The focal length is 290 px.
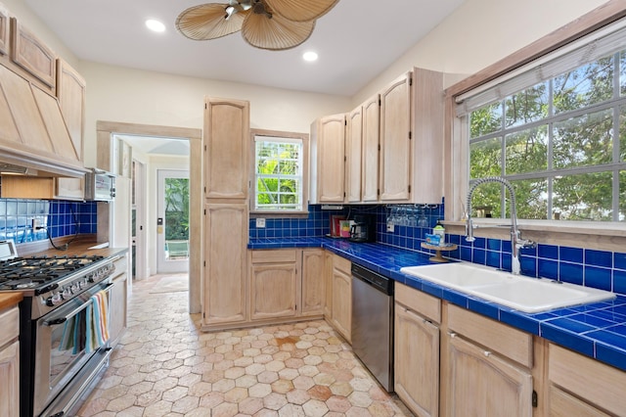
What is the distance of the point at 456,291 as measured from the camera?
1432 millimetres

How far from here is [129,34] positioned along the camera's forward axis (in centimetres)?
255

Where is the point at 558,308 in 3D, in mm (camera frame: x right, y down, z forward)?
(968, 396, 1159)

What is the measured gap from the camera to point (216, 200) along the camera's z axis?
2.96m

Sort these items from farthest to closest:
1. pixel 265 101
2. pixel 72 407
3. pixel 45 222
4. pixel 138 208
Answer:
pixel 138 208, pixel 265 101, pixel 45 222, pixel 72 407

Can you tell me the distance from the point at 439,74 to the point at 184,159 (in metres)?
4.60

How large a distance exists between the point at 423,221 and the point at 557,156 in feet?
3.45

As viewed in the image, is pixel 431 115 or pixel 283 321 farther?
pixel 283 321

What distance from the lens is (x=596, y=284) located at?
1.39m

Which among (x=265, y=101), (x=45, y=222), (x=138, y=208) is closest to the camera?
(x=45, y=222)

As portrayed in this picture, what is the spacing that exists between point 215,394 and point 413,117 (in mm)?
2429

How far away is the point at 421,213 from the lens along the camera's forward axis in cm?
259

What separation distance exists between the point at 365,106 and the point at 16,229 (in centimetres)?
306

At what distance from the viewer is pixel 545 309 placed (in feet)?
3.70

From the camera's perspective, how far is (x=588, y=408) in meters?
0.91

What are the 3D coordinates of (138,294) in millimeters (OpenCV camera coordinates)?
(-2447, 1200, 4113)

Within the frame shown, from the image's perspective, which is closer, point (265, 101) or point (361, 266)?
point (361, 266)

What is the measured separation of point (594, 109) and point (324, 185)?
2304 mm

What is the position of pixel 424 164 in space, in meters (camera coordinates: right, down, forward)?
(0.86, -0.33, 2.25)

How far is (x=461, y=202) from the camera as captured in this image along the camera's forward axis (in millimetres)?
2271

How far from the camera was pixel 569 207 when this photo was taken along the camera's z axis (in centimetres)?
164

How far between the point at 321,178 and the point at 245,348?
1.92m

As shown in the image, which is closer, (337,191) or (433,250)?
(433,250)
